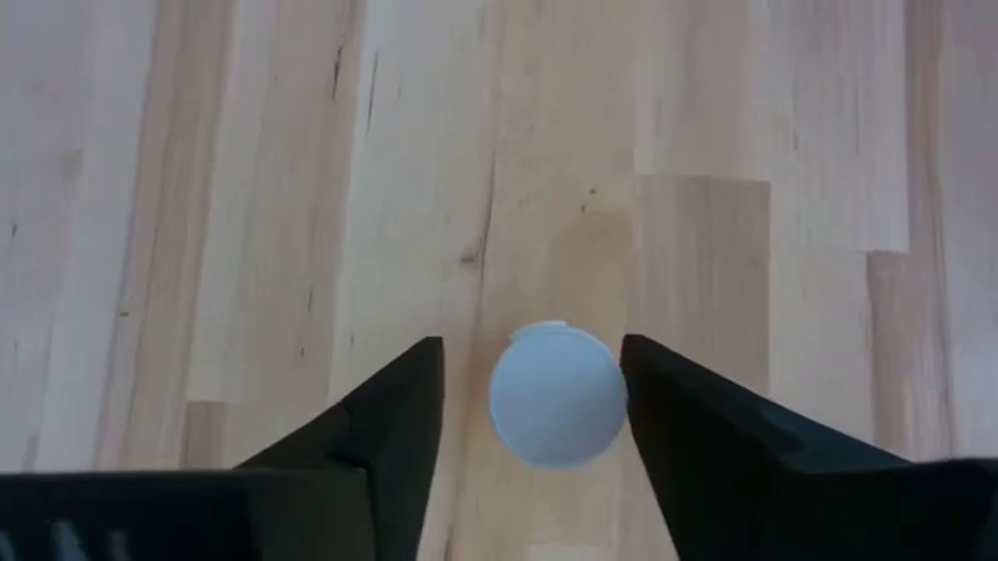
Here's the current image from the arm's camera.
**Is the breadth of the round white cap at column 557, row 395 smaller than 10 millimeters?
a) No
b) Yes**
a

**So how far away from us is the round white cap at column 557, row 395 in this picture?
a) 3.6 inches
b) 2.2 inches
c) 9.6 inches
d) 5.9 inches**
a

